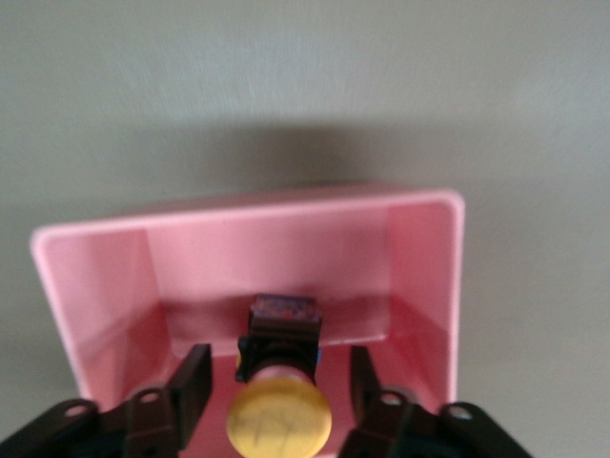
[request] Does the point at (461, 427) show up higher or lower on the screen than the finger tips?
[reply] Lower.
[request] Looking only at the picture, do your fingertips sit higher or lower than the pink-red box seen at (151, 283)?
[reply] Lower.
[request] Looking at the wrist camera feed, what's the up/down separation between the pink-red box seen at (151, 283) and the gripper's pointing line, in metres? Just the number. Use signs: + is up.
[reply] +0.028
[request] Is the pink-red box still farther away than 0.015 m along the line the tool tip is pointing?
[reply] Yes.
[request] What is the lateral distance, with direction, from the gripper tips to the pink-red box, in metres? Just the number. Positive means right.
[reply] -0.070
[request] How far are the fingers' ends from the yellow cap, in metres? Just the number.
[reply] 0.033
